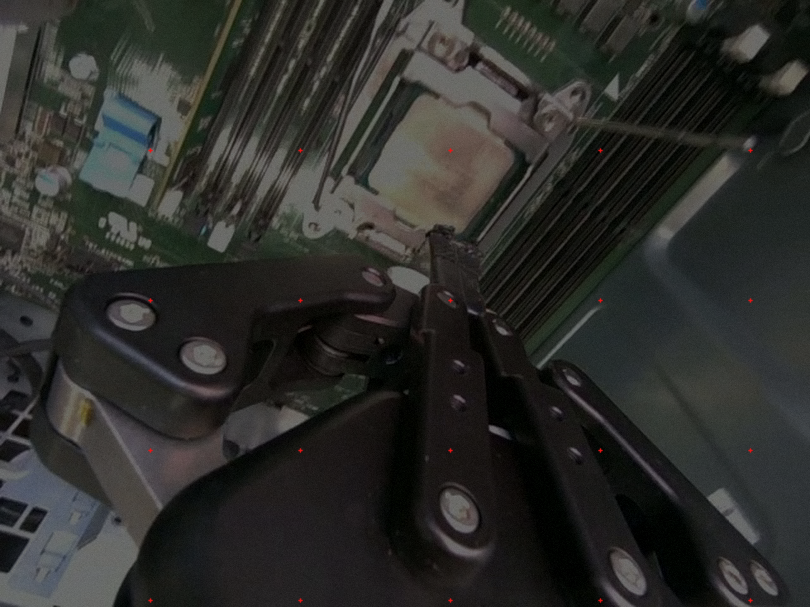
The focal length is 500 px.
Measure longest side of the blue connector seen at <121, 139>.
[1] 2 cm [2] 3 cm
2
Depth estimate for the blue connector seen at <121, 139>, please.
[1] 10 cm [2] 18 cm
2
